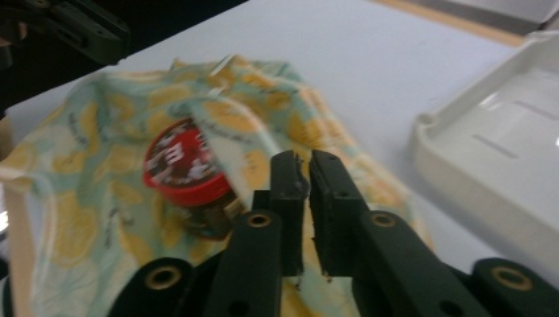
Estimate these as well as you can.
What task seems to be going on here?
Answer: The robot seems to be handling a jar and a patterned cloth or bag, perhaps packing or unpacking it.
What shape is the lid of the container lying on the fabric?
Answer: Round, like a disc
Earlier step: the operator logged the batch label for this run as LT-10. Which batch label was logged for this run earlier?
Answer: LT-10
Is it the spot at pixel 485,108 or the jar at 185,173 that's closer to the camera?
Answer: The closer one is the jar at 185,173.
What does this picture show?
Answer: A black robotic gripper is held over a white table with a red-lidded jar on a lemon-patterned cloth and a white plastic tray off to the right.
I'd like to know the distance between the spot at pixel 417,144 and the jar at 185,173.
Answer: Somewhere around 6.8 inches.
